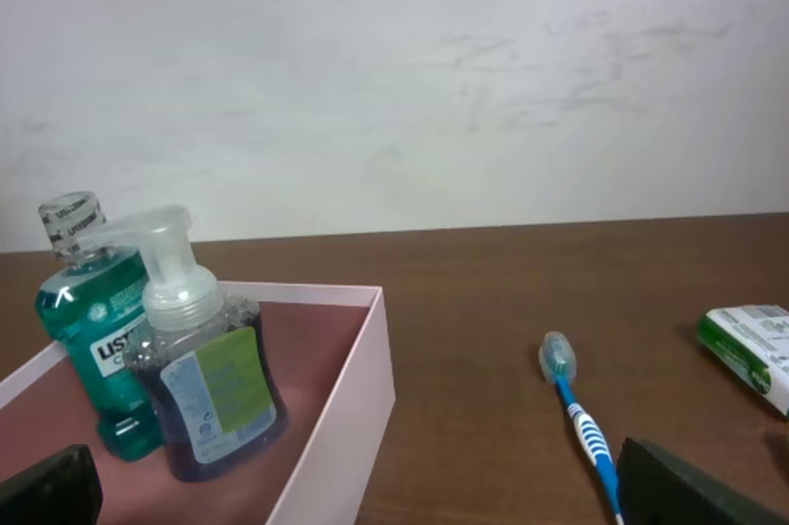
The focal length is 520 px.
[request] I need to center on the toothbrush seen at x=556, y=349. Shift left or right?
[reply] right
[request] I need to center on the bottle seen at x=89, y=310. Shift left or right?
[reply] left
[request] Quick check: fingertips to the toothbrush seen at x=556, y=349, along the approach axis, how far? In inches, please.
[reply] around 9.3 in
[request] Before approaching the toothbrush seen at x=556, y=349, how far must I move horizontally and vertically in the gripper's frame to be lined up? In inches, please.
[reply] right: 5.7 in, down: 4.7 in
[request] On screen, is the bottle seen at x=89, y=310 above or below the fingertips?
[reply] above
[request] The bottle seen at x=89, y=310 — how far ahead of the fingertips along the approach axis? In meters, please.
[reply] around 0.189 m
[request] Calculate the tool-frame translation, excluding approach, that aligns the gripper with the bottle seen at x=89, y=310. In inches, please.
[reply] left: 5.8 in, down: 2.6 in
